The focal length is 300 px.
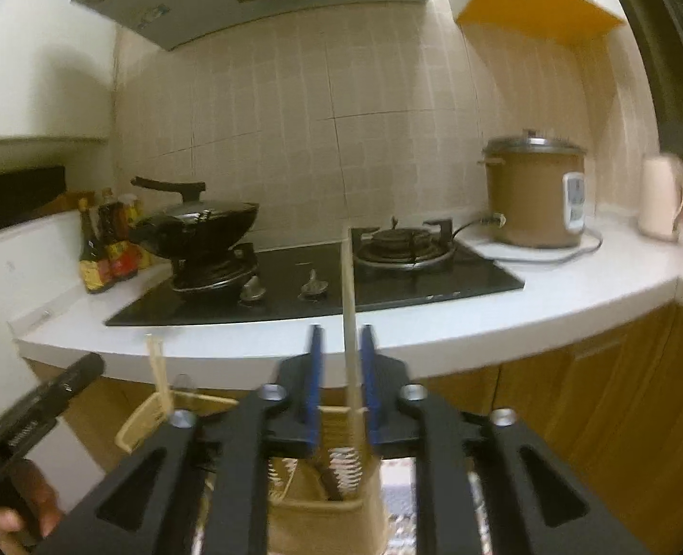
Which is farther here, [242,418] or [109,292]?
[109,292]

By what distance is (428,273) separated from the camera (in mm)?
477

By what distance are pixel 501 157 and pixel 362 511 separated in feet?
2.14

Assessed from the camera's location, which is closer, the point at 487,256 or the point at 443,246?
the point at 487,256

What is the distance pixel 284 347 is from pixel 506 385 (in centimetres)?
31.0

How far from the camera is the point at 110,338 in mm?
374

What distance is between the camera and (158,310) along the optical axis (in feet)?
1.50

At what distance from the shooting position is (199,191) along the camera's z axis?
58.6cm

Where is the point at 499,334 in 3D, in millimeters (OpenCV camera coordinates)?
(180, 67, 300)

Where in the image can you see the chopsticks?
(159, 373)

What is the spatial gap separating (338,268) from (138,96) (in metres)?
0.96

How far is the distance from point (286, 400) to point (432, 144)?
2.841 ft

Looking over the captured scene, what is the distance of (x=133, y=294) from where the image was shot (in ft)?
1.92

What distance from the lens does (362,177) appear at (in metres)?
0.82

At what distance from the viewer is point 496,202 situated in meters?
0.60

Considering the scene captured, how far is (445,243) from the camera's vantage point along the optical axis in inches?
23.06

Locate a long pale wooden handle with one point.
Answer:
[348, 308]

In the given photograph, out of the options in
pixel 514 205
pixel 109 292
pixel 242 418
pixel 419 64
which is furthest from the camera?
pixel 419 64

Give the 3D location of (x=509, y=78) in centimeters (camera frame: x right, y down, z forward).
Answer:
(55.0, -64.1, 68.2)
